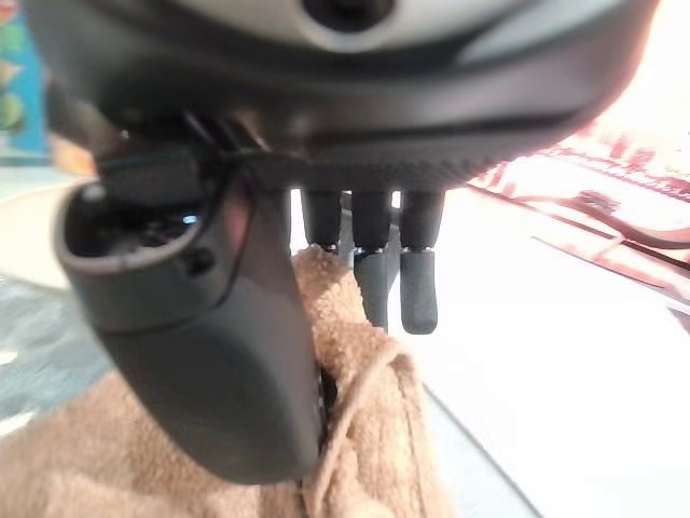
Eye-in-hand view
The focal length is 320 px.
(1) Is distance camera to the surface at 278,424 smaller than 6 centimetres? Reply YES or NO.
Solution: NO
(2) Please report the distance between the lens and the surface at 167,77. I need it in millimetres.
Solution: 47 millimetres
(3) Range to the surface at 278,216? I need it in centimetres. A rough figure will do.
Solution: 7 centimetres
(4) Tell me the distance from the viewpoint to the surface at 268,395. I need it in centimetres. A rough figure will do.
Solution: 7 centimetres
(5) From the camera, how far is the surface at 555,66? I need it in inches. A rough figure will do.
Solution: 2 inches
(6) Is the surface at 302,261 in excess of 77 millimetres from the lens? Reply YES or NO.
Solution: YES
